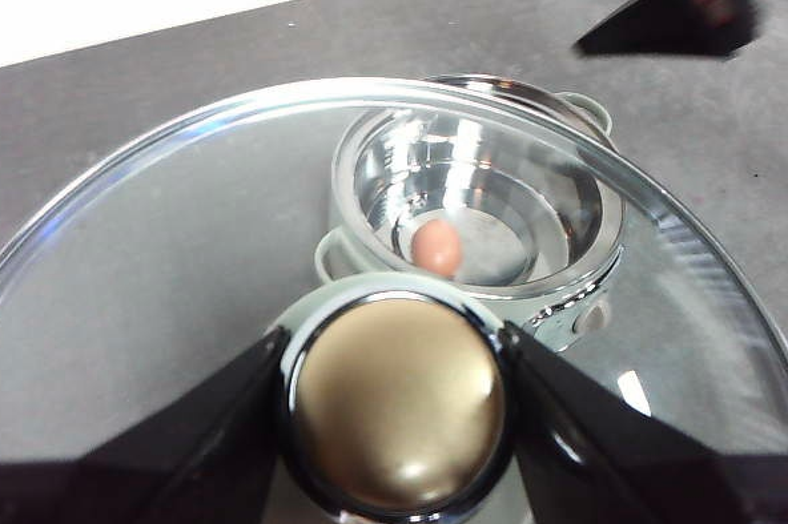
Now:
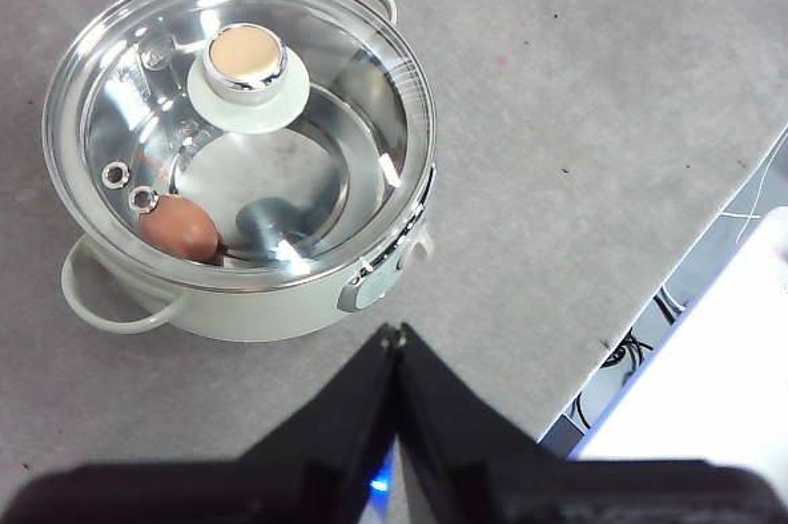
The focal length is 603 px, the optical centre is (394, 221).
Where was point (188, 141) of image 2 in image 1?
[417, 197]
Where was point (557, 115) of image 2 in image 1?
[747, 257]
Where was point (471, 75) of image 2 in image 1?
hidden
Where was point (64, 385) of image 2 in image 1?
hidden
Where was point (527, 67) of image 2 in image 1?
[722, 211]
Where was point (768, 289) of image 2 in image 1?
out of view
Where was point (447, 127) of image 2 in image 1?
[635, 243]
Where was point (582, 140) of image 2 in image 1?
[771, 285]
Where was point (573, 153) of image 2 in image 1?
[759, 295]
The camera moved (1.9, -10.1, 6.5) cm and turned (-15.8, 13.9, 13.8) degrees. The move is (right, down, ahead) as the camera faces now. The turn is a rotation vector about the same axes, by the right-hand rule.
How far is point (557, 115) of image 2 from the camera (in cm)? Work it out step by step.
In image 1: (747, 257)
Lens distortion: small
Without the rotation = (747, 257) rotated by (15.8, -13.9, -13.8) degrees = (561, 30)
Parallax in y = 30 - 115 = -85 px
Pixels from centre = 30 - 221 = -191 px
Depth = (focal length * move down - pixels from centre * move ahead) / parallax = (603 * (-10.1) - (-191) * 6.5) / (-85) = (-6090.3 - (-1241.5)) / (-85) = -4848.8 / (-85) = 57.0 cm
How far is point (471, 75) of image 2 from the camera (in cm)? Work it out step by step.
In image 1: hidden, so can't triangulate
Depth by eye: about 58.9 cm
